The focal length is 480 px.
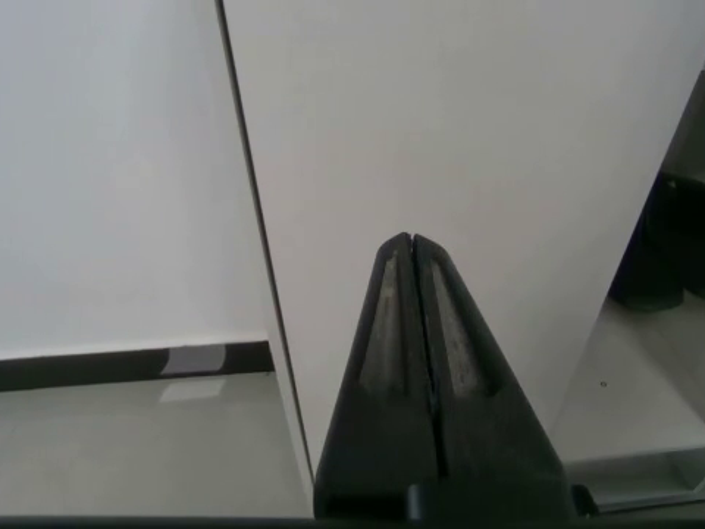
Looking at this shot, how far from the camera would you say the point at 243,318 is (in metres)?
0.77

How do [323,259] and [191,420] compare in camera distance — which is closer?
[323,259]

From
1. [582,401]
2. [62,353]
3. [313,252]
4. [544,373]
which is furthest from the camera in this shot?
[62,353]

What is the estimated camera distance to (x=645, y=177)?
32.5cm

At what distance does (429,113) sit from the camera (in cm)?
29.0

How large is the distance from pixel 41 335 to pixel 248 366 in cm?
32.0

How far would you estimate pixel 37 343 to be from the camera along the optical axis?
0.77m

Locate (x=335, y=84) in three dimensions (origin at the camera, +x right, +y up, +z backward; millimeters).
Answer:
(-9, 103, -276)

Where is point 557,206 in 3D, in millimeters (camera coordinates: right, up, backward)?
(147, 42, -336)

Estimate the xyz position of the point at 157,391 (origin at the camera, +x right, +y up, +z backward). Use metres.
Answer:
(-0.324, -0.213, -0.804)

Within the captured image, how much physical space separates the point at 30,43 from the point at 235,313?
1.400 ft

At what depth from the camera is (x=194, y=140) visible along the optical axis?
582 millimetres

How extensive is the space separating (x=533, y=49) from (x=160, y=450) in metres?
0.73

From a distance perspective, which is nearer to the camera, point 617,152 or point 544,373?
point 617,152

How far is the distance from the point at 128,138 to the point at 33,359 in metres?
0.44

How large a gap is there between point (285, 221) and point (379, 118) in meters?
0.10

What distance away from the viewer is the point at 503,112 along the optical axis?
0.29m

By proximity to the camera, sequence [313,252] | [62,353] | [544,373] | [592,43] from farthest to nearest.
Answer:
1. [62,353]
2. [544,373]
3. [313,252]
4. [592,43]

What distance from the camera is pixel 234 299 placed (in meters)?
0.74

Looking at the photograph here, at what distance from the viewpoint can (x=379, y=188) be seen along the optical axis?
320mm

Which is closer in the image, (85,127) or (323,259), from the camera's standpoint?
(323,259)

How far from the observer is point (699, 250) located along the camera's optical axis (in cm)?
47.3

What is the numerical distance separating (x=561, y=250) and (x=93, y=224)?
577 millimetres
